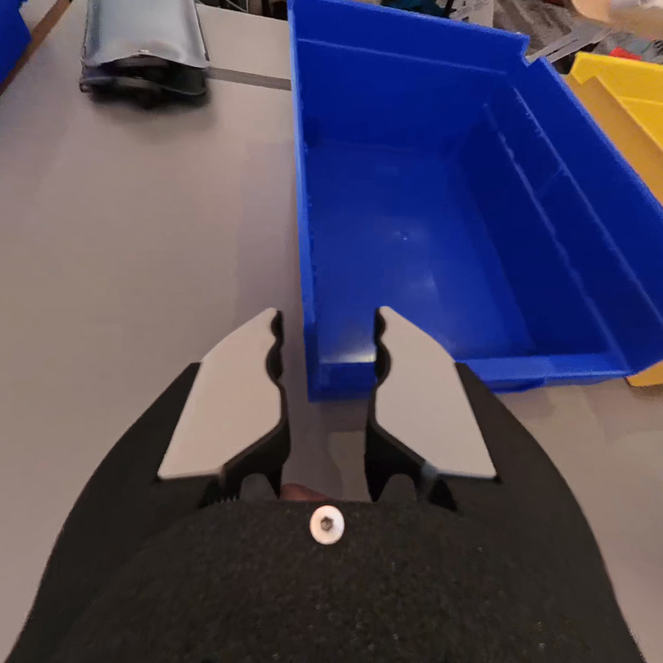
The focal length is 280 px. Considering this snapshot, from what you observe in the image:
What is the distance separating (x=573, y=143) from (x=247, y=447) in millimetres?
292

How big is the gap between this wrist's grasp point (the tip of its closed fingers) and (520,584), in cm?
11.6

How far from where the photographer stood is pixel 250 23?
38.7 centimetres

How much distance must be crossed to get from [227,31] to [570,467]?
0.60 meters

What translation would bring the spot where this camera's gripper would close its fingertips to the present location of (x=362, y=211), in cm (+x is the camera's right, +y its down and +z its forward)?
(3.1, -10.4, 12.3)

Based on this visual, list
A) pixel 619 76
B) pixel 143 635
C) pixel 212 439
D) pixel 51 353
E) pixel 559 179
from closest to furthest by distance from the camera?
pixel 143 635 < pixel 212 439 < pixel 51 353 < pixel 559 179 < pixel 619 76

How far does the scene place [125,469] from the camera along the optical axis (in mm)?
61

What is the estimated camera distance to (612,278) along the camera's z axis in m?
0.18

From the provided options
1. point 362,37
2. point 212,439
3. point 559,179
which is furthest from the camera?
point 362,37

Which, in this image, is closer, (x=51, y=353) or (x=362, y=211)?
(x=51, y=353)

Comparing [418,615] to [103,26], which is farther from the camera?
[103,26]

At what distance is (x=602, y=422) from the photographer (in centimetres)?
21.2

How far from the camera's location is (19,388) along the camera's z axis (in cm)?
16.4

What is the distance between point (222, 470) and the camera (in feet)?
0.20

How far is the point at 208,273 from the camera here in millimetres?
215

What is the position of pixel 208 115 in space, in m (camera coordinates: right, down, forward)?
(-0.130, -0.227, 0.292)

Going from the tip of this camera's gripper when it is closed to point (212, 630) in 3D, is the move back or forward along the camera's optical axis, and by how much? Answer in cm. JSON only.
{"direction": "back", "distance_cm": 10.5}

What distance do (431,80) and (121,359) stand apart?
0.35 metres

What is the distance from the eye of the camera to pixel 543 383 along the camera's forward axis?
170 mm

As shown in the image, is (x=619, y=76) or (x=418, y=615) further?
(x=619, y=76)

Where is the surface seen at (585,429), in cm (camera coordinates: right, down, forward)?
(18.9, 7.3, 20.7)

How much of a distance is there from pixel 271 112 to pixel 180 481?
376 mm

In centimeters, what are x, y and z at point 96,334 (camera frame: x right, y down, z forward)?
(-15.5, 0.2, 18.3)

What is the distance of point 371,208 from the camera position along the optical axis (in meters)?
0.27

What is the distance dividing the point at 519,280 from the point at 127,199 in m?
0.34

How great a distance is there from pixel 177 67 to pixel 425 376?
38.2 cm

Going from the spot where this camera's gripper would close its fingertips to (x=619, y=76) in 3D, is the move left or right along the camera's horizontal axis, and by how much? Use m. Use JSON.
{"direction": "right", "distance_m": 0.271}
